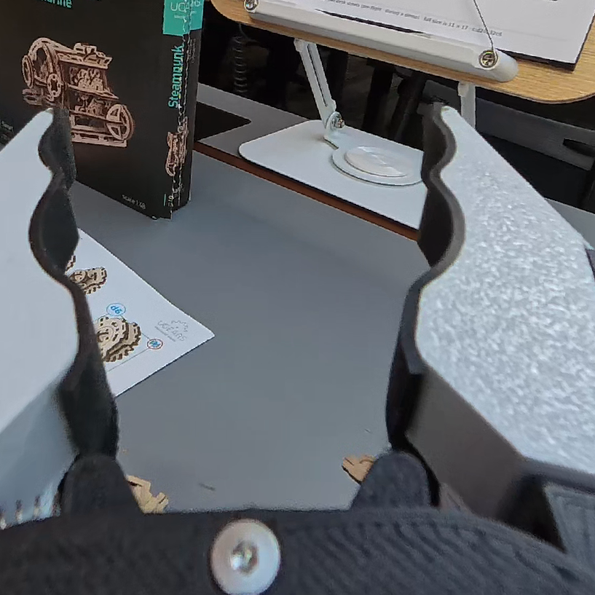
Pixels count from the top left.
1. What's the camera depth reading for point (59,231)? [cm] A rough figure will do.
10 cm, roughly.
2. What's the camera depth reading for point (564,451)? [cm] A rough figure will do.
7 cm, roughly.
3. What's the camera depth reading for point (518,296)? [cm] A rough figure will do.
9 cm, roughly.
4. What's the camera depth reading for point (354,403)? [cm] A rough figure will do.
30 cm, roughly.
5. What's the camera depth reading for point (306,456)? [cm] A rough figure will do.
27 cm, roughly.
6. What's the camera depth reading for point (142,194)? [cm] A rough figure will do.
40 cm, roughly.
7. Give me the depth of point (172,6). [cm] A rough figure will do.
I'd say 31 cm.
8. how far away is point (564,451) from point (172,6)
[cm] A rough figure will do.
They're about 32 cm apart.
